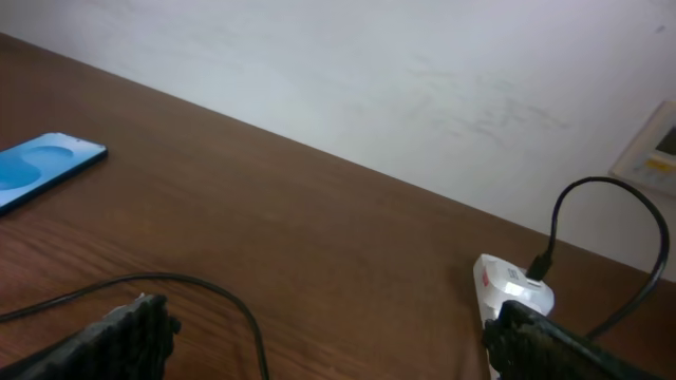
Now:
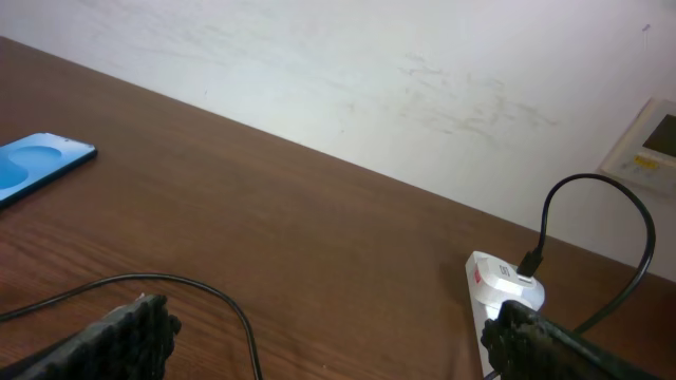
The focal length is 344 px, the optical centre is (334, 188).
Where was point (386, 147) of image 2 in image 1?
[393, 149]
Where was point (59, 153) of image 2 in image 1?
[71, 153]
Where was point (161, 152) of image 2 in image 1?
[170, 153]
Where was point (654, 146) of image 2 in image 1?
[667, 149]
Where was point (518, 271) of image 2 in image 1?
[527, 275]
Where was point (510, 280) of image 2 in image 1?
[519, 283]
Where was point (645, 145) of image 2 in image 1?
[658, 148]
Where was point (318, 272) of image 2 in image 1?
[326, 274]
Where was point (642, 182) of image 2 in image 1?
[655, 185]
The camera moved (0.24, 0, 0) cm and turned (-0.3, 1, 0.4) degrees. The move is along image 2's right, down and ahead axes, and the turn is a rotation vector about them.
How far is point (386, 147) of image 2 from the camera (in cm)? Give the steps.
Match in image 1: (393, 149)
Lens distortion: small
Without the rotation = (393, 149) rotated by (0.3, -1, -0.4) degrees = (387, 147)
Shift in x = 387 − 386 = 1 px, too small to triangulate
Depth ≈ 61.3 cm
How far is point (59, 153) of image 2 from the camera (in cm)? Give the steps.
Match in image 1: (71, 153)
Lens distortion: small
Without the rotation = (71, 153) rotated by (0.3, -1, -0.4) degrees = (61, 153)
Shift in x = 61 − 59 = 2 px, too small to triangulate
Depth ≈ 39.5 cm
